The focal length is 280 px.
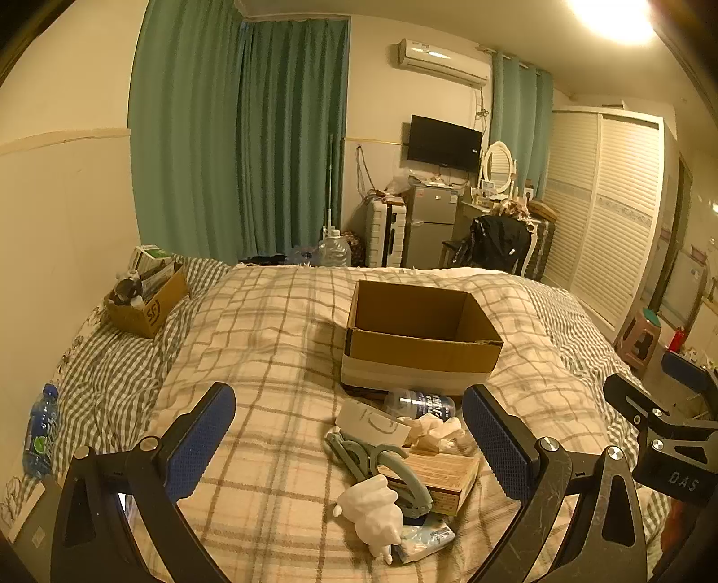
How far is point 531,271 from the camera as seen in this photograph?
2427 mm

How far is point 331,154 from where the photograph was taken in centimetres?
218.0

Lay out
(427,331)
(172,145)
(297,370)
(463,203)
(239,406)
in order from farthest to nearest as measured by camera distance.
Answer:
(463,203) > (172,145) > (427,331) > (297,370) > (239,406)

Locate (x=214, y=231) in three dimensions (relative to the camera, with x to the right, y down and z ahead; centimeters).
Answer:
(-91.0, -51.2, 167.6)

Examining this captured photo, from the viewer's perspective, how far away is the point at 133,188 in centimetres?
72.9

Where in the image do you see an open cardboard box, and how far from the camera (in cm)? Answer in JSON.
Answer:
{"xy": [422, 341], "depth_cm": 33.7}

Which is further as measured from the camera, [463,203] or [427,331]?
[463,203]

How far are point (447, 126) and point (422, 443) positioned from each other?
260.4 cm

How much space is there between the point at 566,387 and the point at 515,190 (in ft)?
9.04

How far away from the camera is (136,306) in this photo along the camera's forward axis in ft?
1.62

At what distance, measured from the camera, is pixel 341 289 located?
24.86 inches

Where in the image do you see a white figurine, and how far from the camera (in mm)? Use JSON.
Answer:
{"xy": [373, 511], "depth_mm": 175}

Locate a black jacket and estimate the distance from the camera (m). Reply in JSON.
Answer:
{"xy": [494, 242], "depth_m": 1.446}

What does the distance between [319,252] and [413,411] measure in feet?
5.55

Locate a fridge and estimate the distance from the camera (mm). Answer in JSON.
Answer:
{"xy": [431, 229], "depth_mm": 2154}

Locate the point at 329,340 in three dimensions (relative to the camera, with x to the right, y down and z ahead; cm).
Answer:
(-3.4, 5.9, 49.0)

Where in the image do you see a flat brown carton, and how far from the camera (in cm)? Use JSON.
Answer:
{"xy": [449, 480], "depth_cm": 20.2}

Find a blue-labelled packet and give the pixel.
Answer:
[426,540]

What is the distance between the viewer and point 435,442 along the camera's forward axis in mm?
266

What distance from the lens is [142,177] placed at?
77.8 cm

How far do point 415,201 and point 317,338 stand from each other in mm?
1878

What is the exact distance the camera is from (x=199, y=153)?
1250 millimetres

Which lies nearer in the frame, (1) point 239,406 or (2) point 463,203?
(1) point 239,406
